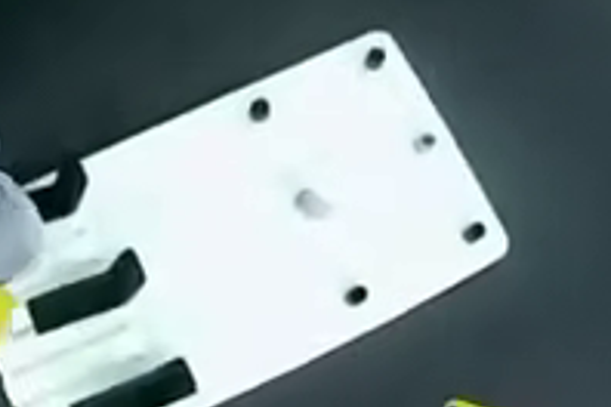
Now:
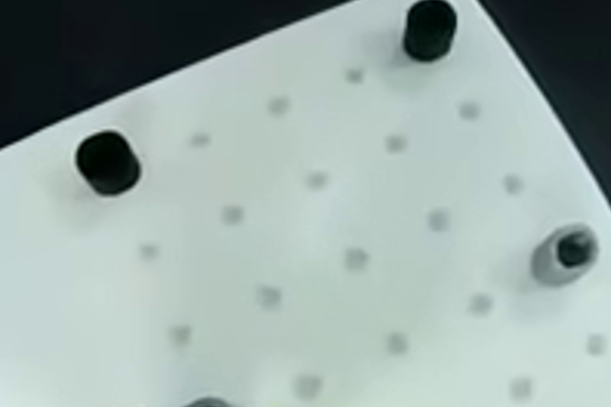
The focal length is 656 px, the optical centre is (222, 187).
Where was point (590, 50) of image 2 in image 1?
[441, 65]
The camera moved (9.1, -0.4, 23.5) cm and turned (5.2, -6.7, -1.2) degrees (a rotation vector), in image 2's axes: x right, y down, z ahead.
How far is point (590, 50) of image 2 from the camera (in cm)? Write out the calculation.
In image 1: (441, 65)
Lens distortion: too large to triangulate
Depth by eye: about 15.2 cm
